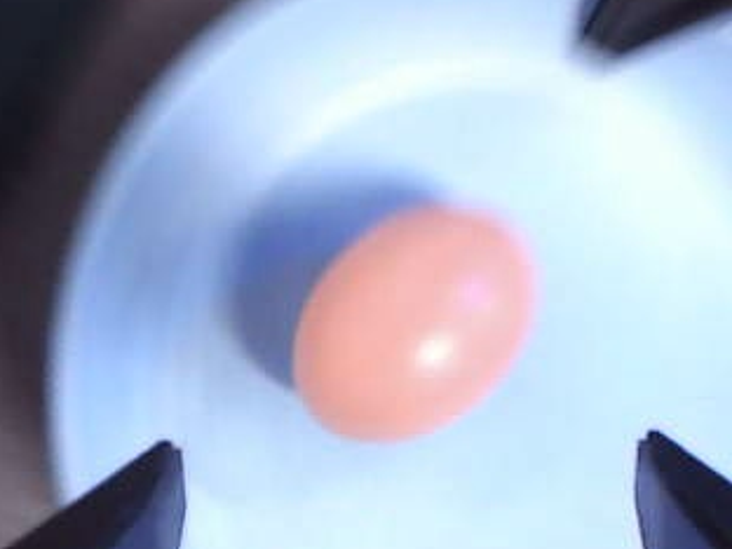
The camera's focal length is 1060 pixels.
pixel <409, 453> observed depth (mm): 294
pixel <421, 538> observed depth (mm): 291
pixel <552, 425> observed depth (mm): 297
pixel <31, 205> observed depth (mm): 303
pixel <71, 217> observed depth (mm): 304
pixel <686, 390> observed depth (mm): 307
